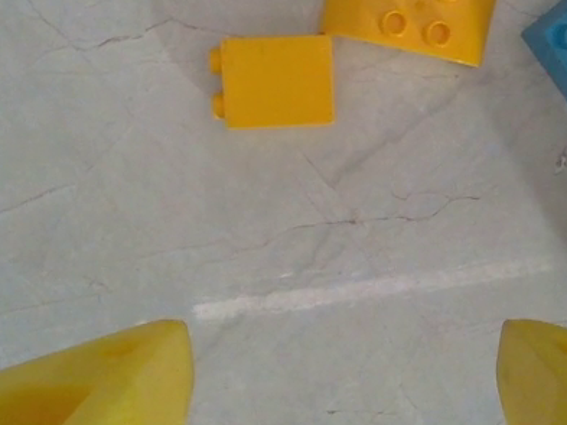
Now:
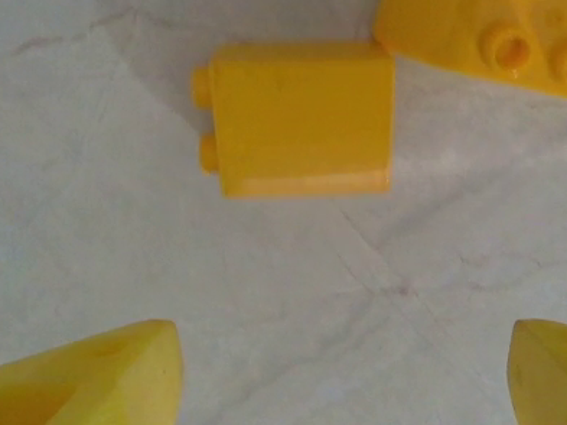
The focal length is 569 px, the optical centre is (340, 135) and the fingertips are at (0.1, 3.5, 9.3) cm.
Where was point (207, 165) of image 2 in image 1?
[216, 112]
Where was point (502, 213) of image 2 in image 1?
[417, 157]
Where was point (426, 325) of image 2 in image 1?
[373, 253]
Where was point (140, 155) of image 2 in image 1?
[171, 115]
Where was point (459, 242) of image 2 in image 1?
[389, 181]
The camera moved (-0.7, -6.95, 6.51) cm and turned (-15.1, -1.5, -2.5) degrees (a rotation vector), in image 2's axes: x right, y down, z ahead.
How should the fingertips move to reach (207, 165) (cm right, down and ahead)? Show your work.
In image 1: (216, 112)
Lens distortion: small
Corrected for the turn = (216, 112) rotated by (15.1, 1.5, 2.5) degrees = (231, -48)
Shift in y = -48 - 165 = -213 px
Pixels from centre = -48 - 135 = -183 px
Depth = (focal length · move down - pixels from centre · move ahead) / shift = (569 · (-6.95) - (-183) · 6.51) / (-213) = (-3954.55 - (-1191.33)) / (-213) = -2763.22 / (-213) = 13.0 cm
Right of the camera = (x - centre x) · depth / focal length = (207 - 340) · 13.0 / 569 = -3.0 cm
Down from the camera = (y - centre y) · depth / focal length = (165 - 135) · 13.0 / 569 = 0.7 cm
From the fingertips = (right, down, depth) - fingertips = (-3.0, 0.7, 13.0) - (0.1, 3.5, 9.3) = (-3.1, -2.8, 3.7) cm
Between the fingers? no
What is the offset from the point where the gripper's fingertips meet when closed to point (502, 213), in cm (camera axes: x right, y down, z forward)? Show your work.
In image 1: (417, 157)
Lens distortion: small
Corrected for the turn = (417, 157) rotated by (15.1, 1.5, 2.5) degrees = (437, 8)
Shift in y = 8 - 213 = -205 px
Pixels from centre = 8 - 135 = -127 px
Depth = (focal length · move down - pixels from centre · move ahead) / shift = (569 · (-6.95) - (-127) · 6.51) / (-205) = (-3954.55 - (-826.77)) / (-205) = -3127.78 / (-205) = 15.3 cm
Right of the camera = (x - centre x) · depth / focal length = (502 - 340) · 15.3 / 569 = 4.4 cm
Down from the camera = (y - centre y) · depth / focal length = (213 - 135) · 15.3 / 569 = 2.1 cm
From the fingertips = (right, down, depth) - fingertips = (4.4, 2.1, 15.3) - (0.1, 3.5, 9.3) = (4.3, -1.4, 6.0) cm
Between the fingers? no
